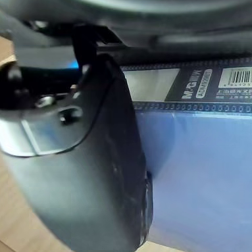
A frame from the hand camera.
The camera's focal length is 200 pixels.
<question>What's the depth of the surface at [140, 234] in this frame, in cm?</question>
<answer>8.6 centimeters</answer>
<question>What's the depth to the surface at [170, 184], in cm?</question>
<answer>10.9 centimeters</answer>
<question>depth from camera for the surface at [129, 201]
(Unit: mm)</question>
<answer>73 millimeters</answer>
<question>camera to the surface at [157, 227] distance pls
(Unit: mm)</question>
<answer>158 millimeters</answer>
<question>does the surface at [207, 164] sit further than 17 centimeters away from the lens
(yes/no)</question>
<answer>no</answer>
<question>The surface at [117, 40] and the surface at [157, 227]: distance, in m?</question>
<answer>0.144 meters</answer>
